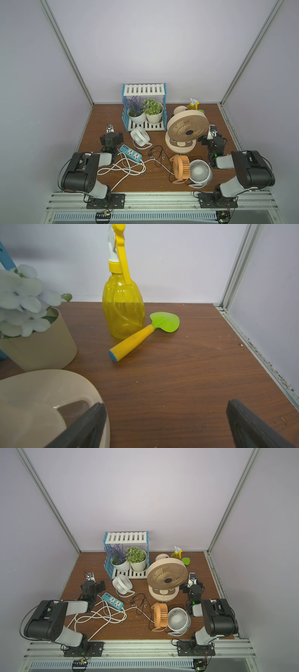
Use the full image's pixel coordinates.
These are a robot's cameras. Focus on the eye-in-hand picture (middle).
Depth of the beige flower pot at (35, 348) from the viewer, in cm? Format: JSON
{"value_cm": 19.2}
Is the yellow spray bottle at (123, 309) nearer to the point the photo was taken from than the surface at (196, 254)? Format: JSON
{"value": true}
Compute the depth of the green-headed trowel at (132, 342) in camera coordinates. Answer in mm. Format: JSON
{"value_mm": 250}
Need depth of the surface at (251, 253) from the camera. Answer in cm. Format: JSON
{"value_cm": 33.7}
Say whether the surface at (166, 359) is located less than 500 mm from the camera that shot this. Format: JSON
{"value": true}
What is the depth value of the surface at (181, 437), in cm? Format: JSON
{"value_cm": 15.7}
